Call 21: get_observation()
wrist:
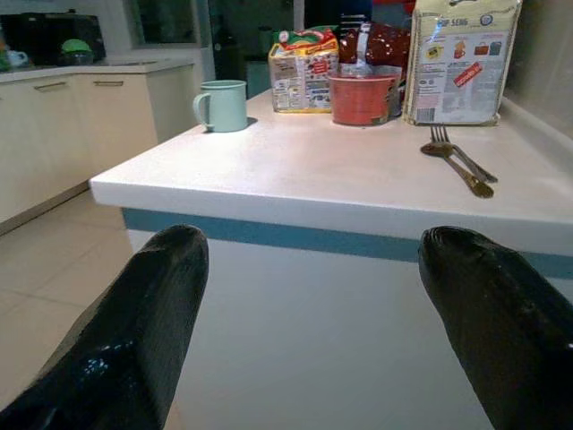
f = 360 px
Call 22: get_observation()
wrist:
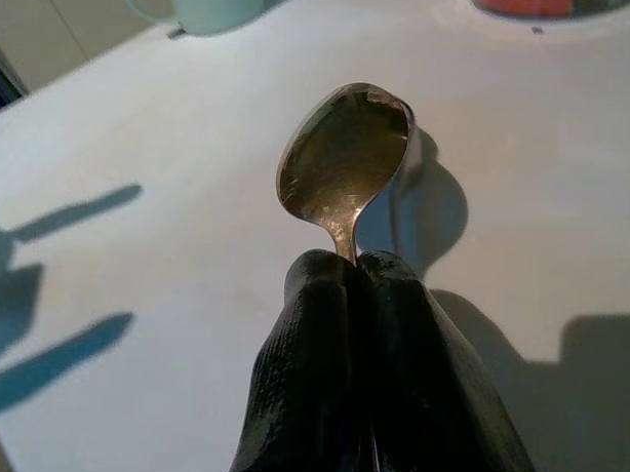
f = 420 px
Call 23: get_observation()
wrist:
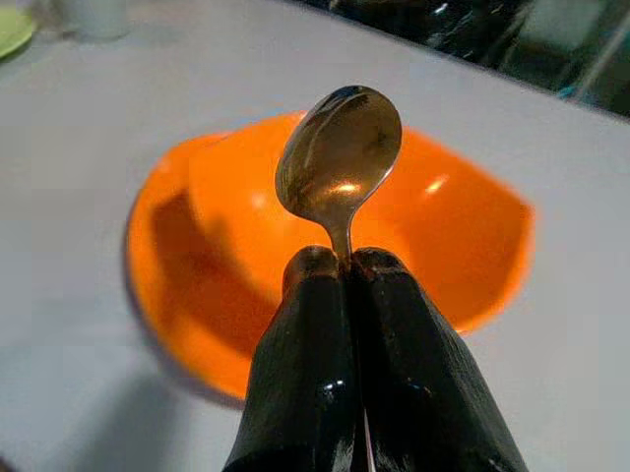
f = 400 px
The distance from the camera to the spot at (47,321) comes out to 19.5 cm.
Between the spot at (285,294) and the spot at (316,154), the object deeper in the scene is the spot at (316,154).
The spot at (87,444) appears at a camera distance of 16.1 cm.
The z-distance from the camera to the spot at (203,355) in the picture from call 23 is 18.8 cm.
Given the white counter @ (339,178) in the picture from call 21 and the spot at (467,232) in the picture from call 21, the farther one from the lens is the white counter @ (339,178) in the picture from call 21.
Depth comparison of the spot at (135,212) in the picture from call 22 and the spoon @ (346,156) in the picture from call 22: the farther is the spot at (135,212) in the picture from call 22.
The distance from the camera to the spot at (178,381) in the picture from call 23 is 18.3 cm.
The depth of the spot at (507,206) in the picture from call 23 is 22.7 cm.
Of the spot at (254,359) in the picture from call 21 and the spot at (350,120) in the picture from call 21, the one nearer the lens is the spot at (254,359) in the picture from call 21.
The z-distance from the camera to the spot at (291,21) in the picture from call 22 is 32.7 cm.
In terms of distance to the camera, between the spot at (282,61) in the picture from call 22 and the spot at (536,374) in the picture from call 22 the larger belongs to the spot at (282,61) in the picture from call 22.
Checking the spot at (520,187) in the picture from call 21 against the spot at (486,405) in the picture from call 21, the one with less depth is the spot at (486,405) in the picture from call 21.
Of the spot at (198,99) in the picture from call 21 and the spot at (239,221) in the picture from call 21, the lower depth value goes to the spot at (239,221) in the picture from call 21.
